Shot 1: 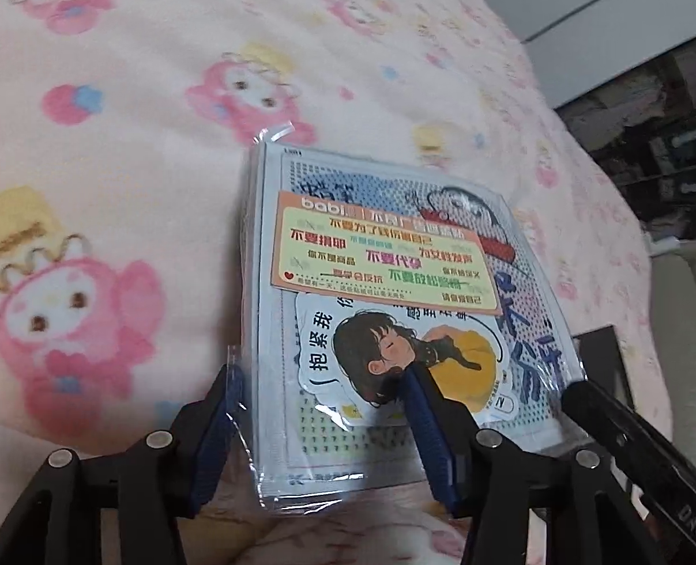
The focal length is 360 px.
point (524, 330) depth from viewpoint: 17.7 cm
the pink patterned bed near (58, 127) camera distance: 13.2 cm
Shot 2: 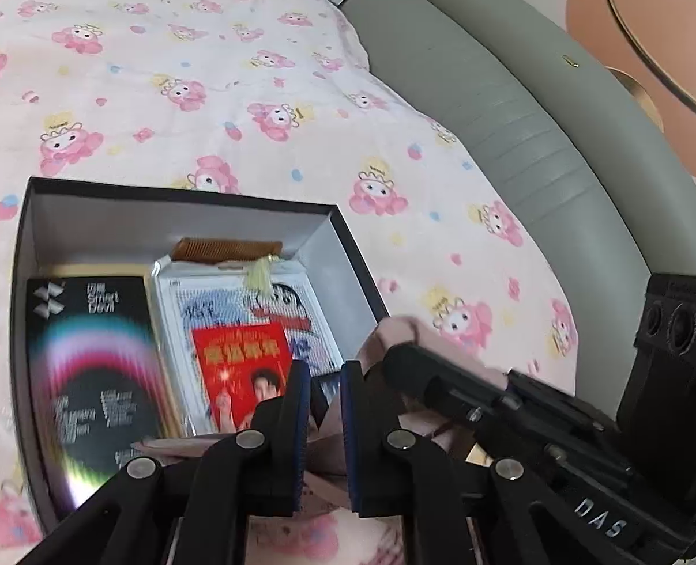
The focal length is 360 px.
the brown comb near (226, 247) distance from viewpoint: 35.2 cm
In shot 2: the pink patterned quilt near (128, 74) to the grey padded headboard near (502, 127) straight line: 75.5 cm
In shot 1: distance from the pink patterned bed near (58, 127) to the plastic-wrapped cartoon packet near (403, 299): 20.6 cm
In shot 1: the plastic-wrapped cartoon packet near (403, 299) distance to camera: 16.1 cm
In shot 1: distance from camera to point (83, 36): 14.2 cm
